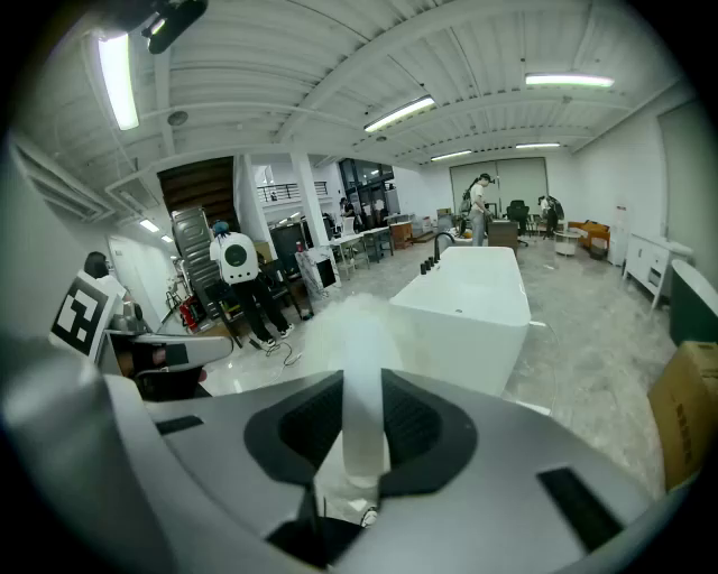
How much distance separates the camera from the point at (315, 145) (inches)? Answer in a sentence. The estimated depth of the point at (315, 145) from the camera is 108.9 inches.
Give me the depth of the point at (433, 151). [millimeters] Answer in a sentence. Seen from the camera, the point at (433, 151) lies at a depth of 4150 millimeters.
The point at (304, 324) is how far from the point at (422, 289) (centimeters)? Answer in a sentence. A straight line from the point at (422, 289) to the point at (304, 324) would be 157.5 centimeters long.
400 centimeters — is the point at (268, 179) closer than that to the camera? nope
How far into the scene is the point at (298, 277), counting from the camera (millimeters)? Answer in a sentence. The z-distance from the camera to the point at (298, 277) is 3123 millimeters.
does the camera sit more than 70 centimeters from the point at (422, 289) yep
